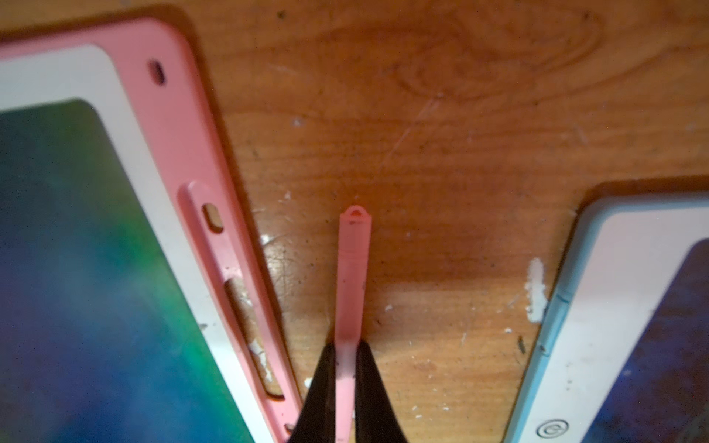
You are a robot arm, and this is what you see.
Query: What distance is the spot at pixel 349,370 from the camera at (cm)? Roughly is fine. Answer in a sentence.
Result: Relative to the camera, the spot at pixel 349,370 sits at a depth of 9cm.
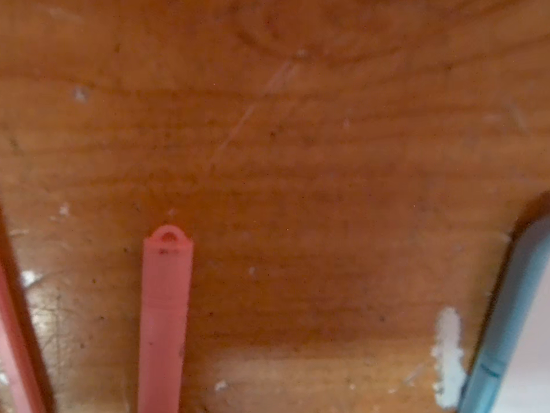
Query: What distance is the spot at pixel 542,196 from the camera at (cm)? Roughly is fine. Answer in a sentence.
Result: Relative to the camera, the spot at pixel 542,196 sits at a depth of 9cm.
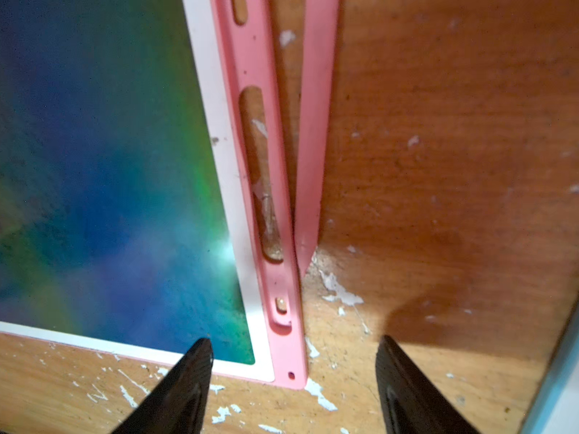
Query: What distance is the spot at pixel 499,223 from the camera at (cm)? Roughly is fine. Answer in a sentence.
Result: Relative to the camera, the spot at pixel 499,223 sits at a depth of 7cm.
